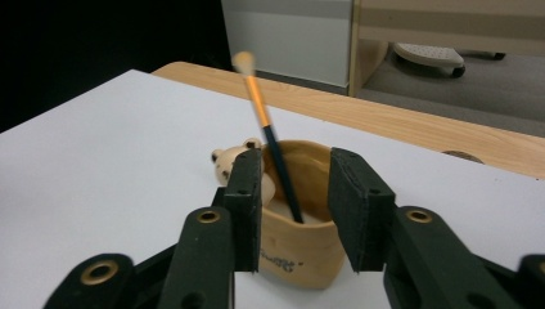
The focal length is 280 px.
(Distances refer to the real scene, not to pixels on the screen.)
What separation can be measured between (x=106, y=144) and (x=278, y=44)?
4.182 ft

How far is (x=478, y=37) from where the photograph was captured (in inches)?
42.33

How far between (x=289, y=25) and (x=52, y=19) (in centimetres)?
95.2

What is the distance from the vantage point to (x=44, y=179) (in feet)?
1.019

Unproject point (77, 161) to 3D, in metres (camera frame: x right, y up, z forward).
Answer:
(-0.231, -0.009, 0.330)

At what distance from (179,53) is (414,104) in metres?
1.173

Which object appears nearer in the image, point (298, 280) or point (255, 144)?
point (255, 144)

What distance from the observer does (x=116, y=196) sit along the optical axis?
0.279 meters

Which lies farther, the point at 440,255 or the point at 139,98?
the point at 139,98

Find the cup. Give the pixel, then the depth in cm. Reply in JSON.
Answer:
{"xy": [298, 251], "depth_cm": 15.7}

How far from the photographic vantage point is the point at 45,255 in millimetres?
235

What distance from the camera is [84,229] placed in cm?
25.1

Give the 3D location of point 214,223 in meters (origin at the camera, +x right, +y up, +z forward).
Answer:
(-0.014, -0.017, 0.068)

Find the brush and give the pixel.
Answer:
(268, 131)

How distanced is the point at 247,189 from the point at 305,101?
0.349 meters

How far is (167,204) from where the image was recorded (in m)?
0.263

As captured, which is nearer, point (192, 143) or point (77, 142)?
point (192, 143)

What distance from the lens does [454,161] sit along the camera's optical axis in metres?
0.262

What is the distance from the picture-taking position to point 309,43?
4.552 feet
